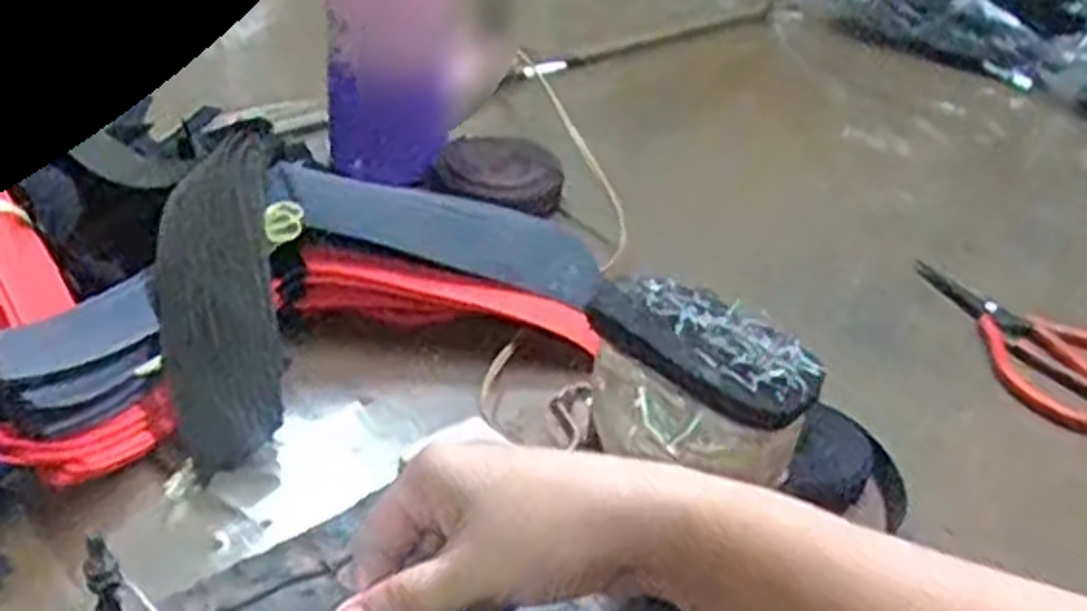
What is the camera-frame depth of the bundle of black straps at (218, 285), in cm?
55.6
